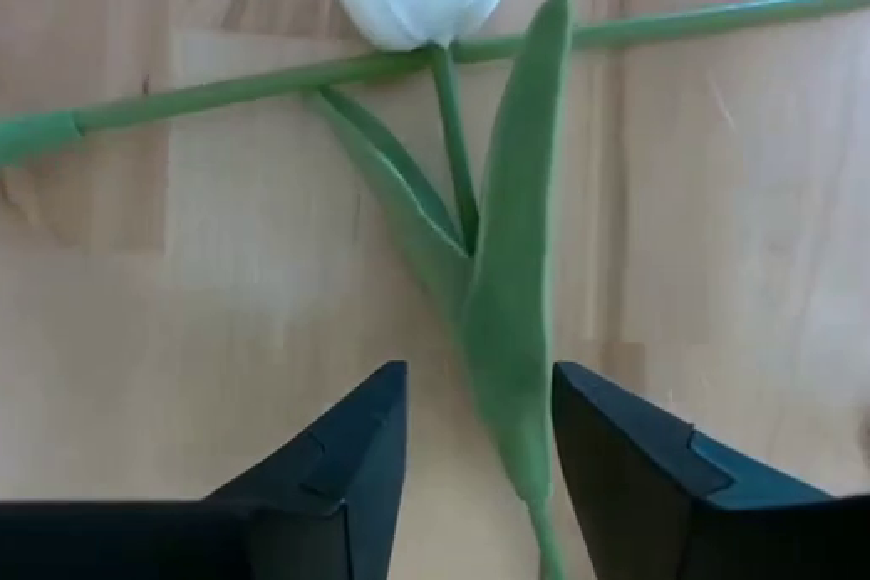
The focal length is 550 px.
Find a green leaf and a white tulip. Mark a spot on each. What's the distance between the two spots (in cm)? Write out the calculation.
Green leaf: at (423, 228), depth ≈ 11.2 cm
White tulip: at (413, 31), depth ≈ 11.4 cm
Offset in the image plane ≈ 4.2 cm
Depth offset = 11.4 - 11.2 = 0.2 cm
Straight-line distance = sqrt(offset in the image plane^2 + depth offset^2) = sqrt(4.2^2 + 0.2^2) = 4.2 cm
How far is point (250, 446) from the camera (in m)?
0.12
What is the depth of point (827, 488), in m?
0.13
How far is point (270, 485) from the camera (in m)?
0.06
